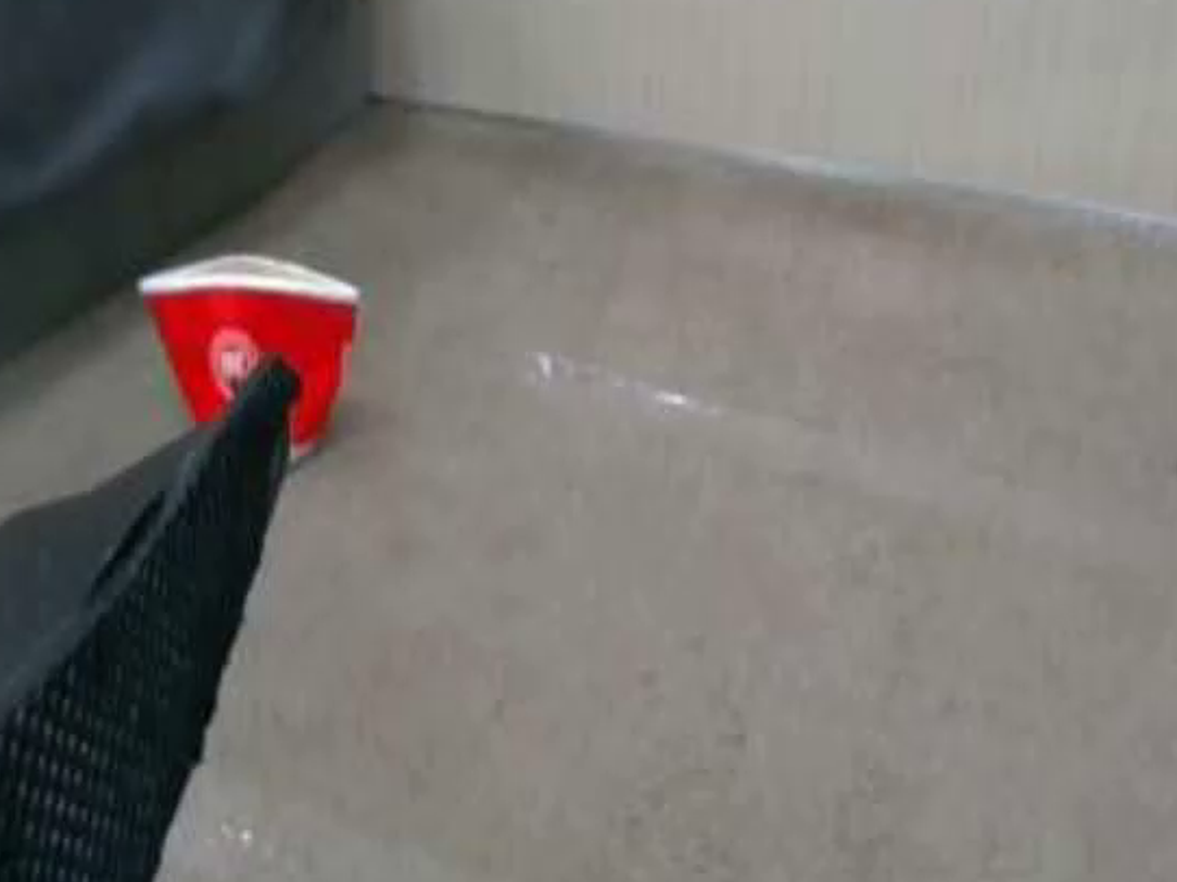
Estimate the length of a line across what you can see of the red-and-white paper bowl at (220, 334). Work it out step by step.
True size ~ 13.3 cm
Edge pixels: (153, 314), (344, 371)
Size in the image = sqrt((344 - 153)**2 + (371 - 314)**2) = 199 px
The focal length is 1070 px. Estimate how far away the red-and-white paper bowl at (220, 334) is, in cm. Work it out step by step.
Depth = focal length * true size / size in the image = 1070 * 13.3 / 199 = 71.5 cm
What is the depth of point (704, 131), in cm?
120.8
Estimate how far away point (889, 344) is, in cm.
90.8
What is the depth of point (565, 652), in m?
0.63
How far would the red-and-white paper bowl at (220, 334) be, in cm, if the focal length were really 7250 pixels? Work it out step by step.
Depth = focal length * true size / size in the image = 7250 * 13.3 / 199 = 484.5 cm
